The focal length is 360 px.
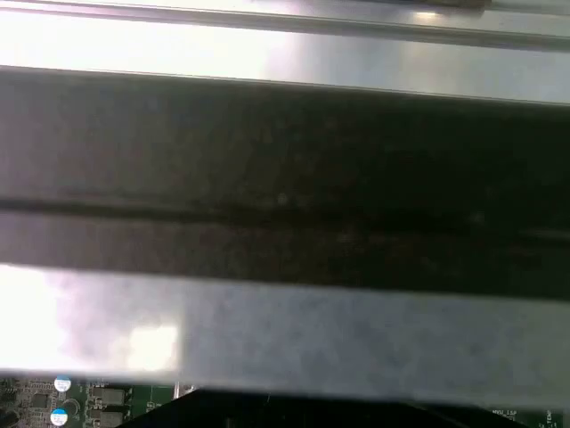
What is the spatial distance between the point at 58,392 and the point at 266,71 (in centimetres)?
19.6

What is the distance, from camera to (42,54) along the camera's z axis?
199 millimetres

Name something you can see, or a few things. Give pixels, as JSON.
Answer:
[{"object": "case wall", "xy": [285, 178]}]

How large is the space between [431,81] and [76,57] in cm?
20.5

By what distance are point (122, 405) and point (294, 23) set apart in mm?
219

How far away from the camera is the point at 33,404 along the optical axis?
0.164 m

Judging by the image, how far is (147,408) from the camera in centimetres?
16.5

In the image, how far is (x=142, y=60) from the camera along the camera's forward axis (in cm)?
20.2

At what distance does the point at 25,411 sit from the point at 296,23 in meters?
0.244

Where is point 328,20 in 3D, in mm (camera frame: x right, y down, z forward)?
(26, -114, 203)

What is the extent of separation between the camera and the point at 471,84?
0.204 metres

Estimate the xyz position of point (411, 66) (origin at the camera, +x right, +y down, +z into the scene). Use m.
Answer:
(0.075, -0.088, 0.204)

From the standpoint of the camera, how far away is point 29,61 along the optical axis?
0.654ft

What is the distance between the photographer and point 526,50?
0.206 meters

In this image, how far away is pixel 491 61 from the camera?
0.205 metres
